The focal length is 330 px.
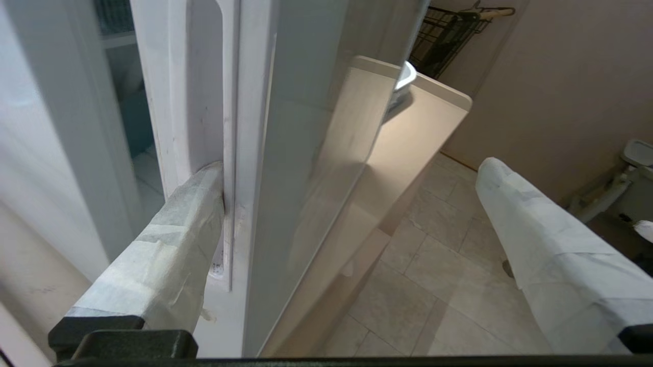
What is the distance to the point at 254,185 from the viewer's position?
0.132 meters

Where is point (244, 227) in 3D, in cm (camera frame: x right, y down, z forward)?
(-3.7, 1.8, 14.8)

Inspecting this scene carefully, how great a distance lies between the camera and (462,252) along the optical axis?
171.7 cm

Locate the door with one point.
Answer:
(296,127)

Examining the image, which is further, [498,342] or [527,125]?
[527,125]

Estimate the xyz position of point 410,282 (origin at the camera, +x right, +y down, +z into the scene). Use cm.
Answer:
(37.7, 43.5, 150.5)

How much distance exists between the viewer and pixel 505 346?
1405mm

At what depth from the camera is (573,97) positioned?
5.386 feet

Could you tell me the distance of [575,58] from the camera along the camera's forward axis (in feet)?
5.138

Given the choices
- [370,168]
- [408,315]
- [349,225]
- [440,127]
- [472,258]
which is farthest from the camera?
[472,258]

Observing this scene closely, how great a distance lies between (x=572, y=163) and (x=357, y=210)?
1842 mm

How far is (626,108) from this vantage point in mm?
1558

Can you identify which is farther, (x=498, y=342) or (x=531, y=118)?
(x=531, y=118)

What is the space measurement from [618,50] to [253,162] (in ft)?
6.508

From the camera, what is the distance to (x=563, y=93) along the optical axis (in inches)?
65.15

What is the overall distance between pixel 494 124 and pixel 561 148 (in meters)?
0.363

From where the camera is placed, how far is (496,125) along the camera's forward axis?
189.8 cm

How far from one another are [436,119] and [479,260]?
1.238 meters
